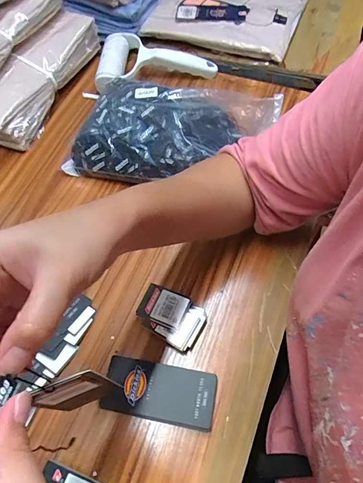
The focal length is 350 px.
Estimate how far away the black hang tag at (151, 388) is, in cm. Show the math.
Edges: (107, 376), (215, 399)
Real span ≈ 10.9 cm
Span in the image = √((215 - 107)² + (399 - 376)²) = 110 px
Depth = focal length · real span / span in the image = 350 · 10.9 / 110 = 34.7 cm
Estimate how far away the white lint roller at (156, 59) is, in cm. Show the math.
Edges: (94, 81), (217, 66)
Real span ≈ 19.7 cm
Span in the image = √((217 - 94)² + (81 - 66)²) = 124 px
Depth = focal length · real span / span in the image = 350 · 19.7 / 124 = 55.6 cm
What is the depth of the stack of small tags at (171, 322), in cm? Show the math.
Edges: (142, 298), (200, 334)
Real span ≈ 7.4 cm
Span in the image = √((200 - 142)² + (334 - 298)²) = 68 px
Depth = focal length · real span / span in the image = 350 · 7.4 / 68 = 38.1 cm
